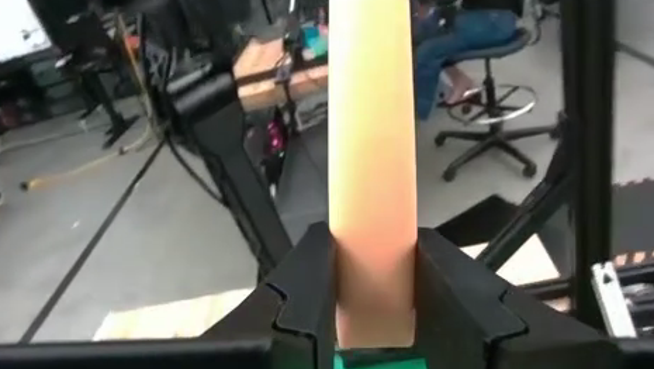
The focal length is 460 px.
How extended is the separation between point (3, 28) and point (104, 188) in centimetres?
221.3

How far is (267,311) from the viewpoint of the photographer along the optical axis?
67 mm

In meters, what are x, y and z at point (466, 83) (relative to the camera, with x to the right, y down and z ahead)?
(0.729, -0.527, 2.356)

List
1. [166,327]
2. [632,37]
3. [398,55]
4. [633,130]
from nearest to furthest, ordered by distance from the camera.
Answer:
1. [398,55]
2. [166,327]
3. [633,130]
4. [632,37]

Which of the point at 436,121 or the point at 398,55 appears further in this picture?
the point at 436,121

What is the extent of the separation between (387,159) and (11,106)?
5.916m

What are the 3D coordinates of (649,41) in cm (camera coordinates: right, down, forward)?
(211.7, -93.9, 290.9)

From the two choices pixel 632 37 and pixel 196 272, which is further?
pixel 632 37

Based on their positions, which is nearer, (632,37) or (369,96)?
(369,96)

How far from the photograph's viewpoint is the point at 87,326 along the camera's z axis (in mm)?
2204

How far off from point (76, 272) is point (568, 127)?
9.234ft

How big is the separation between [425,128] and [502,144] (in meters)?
0.569

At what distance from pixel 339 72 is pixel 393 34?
0.014 meters

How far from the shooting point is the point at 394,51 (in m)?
0.098

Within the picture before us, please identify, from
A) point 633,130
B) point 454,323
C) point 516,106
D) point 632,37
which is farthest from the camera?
point 632,37

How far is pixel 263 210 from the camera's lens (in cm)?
51.6

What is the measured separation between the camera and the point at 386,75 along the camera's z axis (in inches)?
3.86

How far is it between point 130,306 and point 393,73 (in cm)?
243.5

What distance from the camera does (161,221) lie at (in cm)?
286.3

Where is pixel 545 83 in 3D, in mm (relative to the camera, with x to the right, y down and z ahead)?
(1391, -643, 2858)

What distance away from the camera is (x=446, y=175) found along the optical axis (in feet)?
7.528

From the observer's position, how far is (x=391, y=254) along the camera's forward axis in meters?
0.098

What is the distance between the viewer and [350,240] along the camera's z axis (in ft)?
0.325
